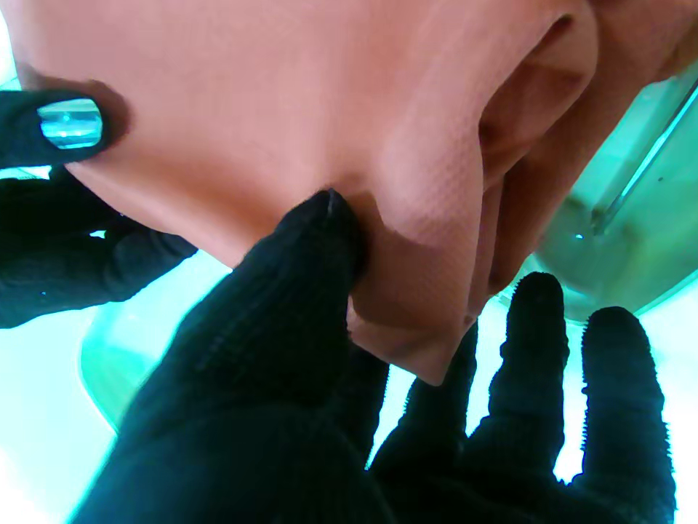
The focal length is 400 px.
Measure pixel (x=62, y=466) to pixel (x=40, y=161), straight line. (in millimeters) 285 millimeters or so.
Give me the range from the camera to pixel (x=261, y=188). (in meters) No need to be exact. Roughly 0.14 meters from the viewpoint.
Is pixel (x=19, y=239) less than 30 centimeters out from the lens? Yes
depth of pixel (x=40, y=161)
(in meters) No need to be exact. Around 0.13 meters.
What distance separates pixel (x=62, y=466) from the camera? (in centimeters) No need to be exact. It's about 31 centimeters away.
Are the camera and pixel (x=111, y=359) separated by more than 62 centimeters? No
